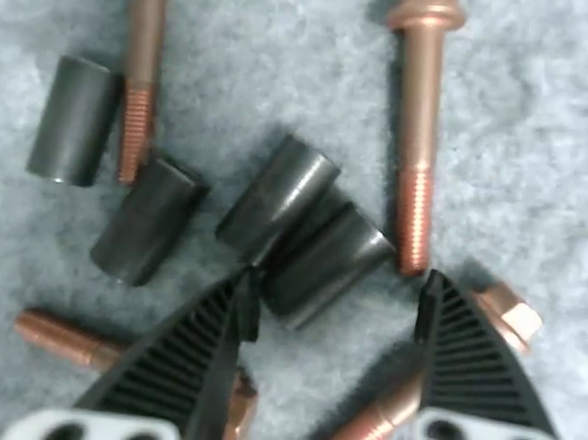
What is the distance between the bolts @ (422, 105) and the bolt @ (143, 54), measured point to point in centimeters? Leave out the unit.
7.5
Estimate the sleeves's real width, not how big it looks in the image. Measure in centimeters. Leave out the unit.
1.7
Longest side of the sleeves — how long in centimeters? Leave out the unit.
3.2
